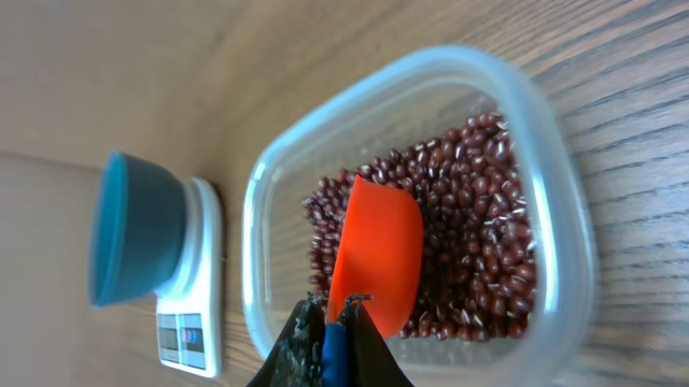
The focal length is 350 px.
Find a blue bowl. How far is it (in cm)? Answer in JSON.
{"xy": [137, 238], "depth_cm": 32.0}
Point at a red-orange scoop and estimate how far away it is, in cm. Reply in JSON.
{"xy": [381, 242], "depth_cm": 11.8}
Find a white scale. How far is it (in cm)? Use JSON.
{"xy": [187, 307], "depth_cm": 38.0}
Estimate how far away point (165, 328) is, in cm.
42.6
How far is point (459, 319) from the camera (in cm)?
14.1
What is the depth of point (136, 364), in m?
0.563
